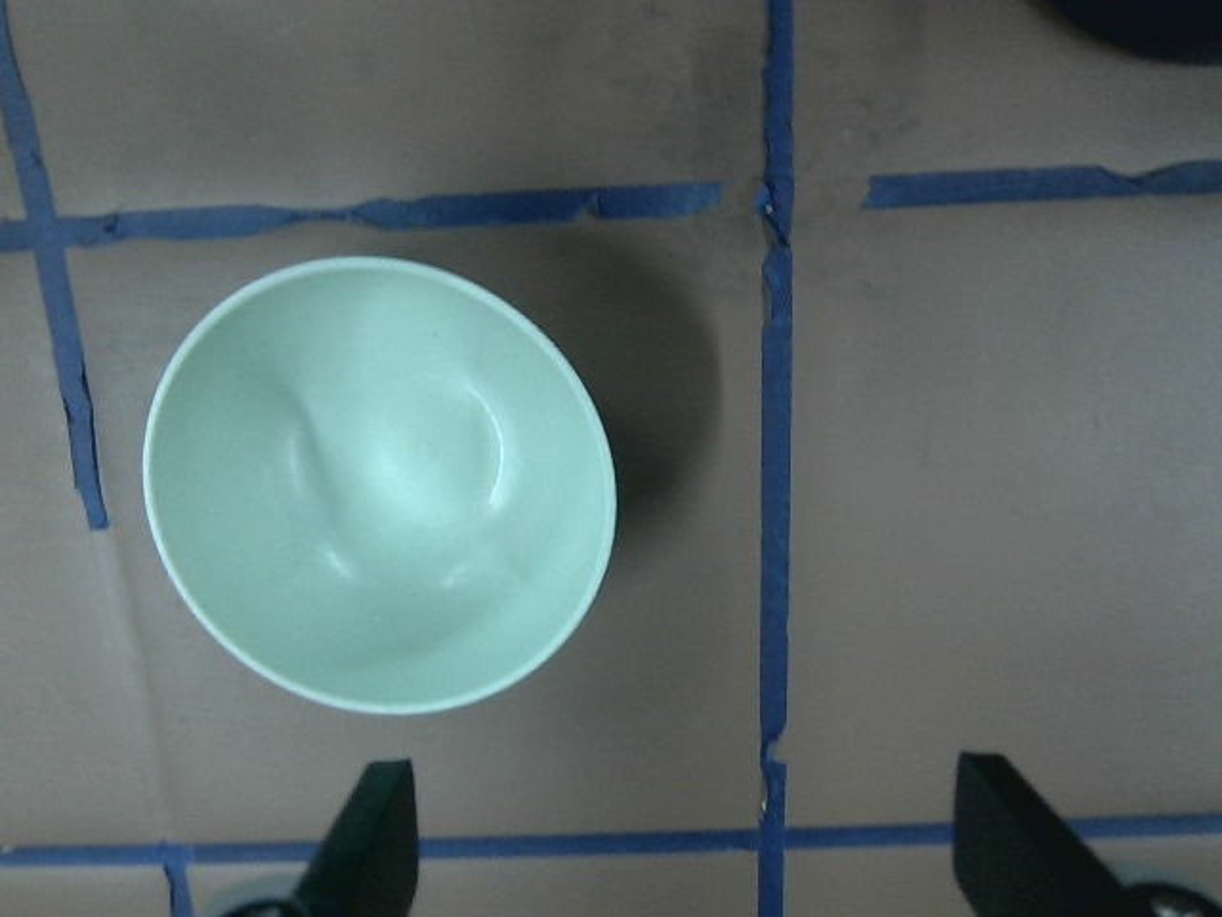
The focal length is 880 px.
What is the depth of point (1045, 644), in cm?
31.7
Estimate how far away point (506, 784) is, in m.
0.338
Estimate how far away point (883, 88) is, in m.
0.268
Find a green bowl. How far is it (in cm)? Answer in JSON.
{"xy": [384, 488], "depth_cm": 30.1}
